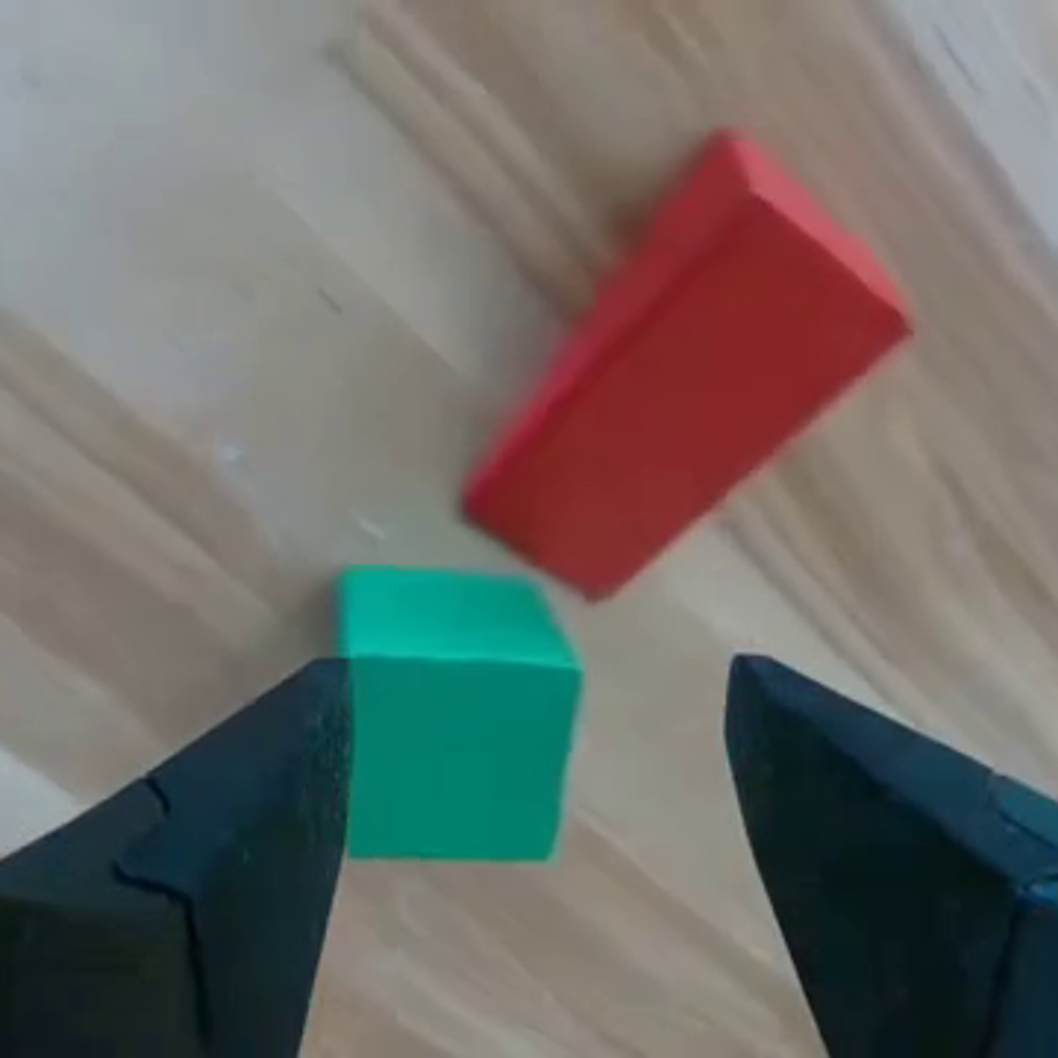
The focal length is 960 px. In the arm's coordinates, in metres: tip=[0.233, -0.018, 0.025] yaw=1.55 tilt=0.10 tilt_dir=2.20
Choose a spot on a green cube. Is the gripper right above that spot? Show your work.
Green cube: at (451, 715)
Spot straight below the gripper: (540, 654)
Gap right in the picture ≈ -0.012 m
Gap up in the picture ≈ -0.007 m
Picture right, in the arm's axes = (cos(yaw), sin(yaw)) = (cos(1.55), sin(1.55)) = (0.021, 1.000)
Picture up, in the arm's axes = (-sin(yaw), cos(yaw)) = (-1.000, 0.021)
Move = gap right × picture right + gap up × picture up = -0.012 × (0.021, 1.000) + (-0.007) × (-1.000, 0.021) = (0.007, -0.012) m
New position = tip + move = (0.233, -0.018) + (0.007, -0.012) = (0.240, -0.030) m
Distance to move = √(0.007² + (-0.012)²) = 0.014 m
Lined up (within 0.02 m)? 0.014 < 0.02, so yes
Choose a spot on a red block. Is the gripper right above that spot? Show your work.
Red block: at (689, 362)
Spot straight below the gripper: (540, 654)
Gap right in the picture ≈ 0.021 m
Gap up in the picture ≈ 0.034 m
Picture right, in the arm's axes = (cos(yaw), sin(yaw)) = (cos(1.55), sin(1.55)) = (0.021, 1.000)
Picture up, in the arm's axes = (-sin(yaw), cos(yaw)) = (-1.000, 0.021)
Move = gap right × picture right + gap up × picture up = 0.021 × (0.021, 1.000) + 0.034 × (-1.000, 0.021) = (-0.034, 0.022) m
New position = tip + move = (0.233, -0.018) + (-0.034, 0.022) = (0.199, 0.004) m
Distance to move = √((-0.034)² + 0.022²) = 0.040 m
Lined up (within 0.02 m)? 0.040 ≥ 0.02, so no
